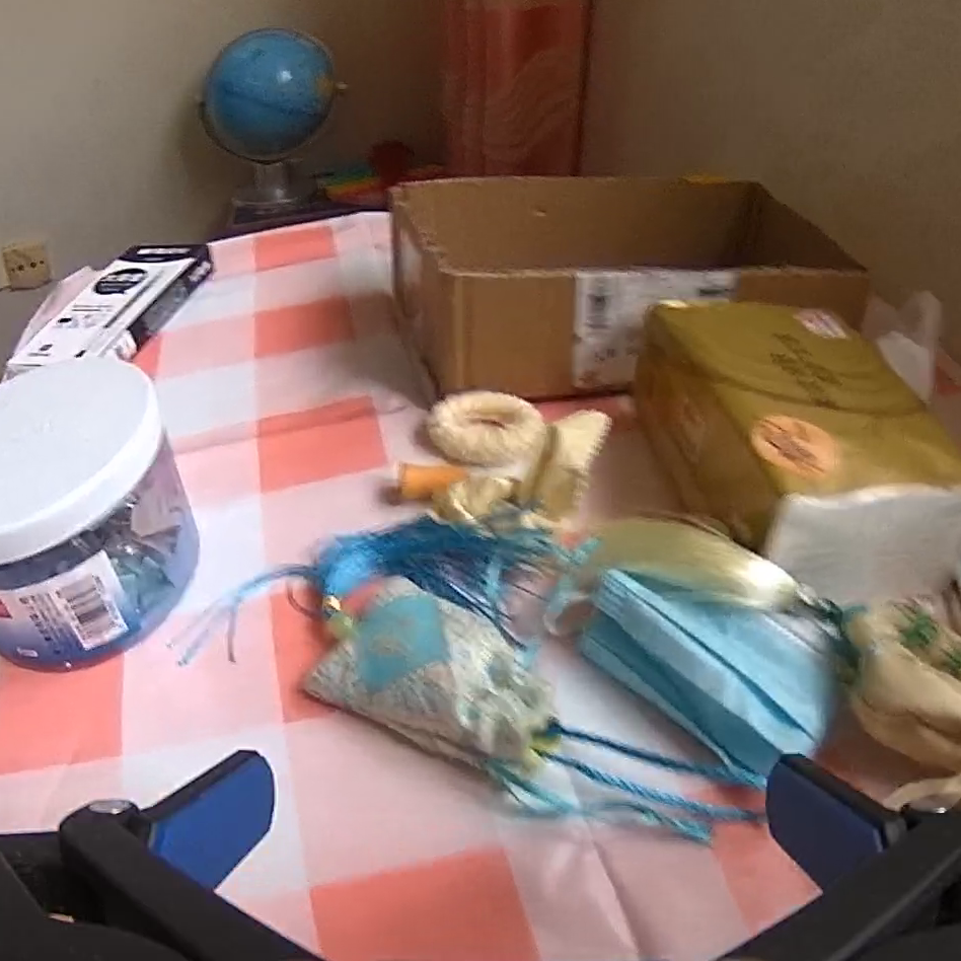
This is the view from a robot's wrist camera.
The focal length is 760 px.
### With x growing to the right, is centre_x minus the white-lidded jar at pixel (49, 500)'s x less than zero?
no

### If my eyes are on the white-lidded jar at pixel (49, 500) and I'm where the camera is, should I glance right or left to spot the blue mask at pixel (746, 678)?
right

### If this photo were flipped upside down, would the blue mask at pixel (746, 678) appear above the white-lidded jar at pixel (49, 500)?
yes

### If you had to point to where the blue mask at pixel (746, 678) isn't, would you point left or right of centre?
left

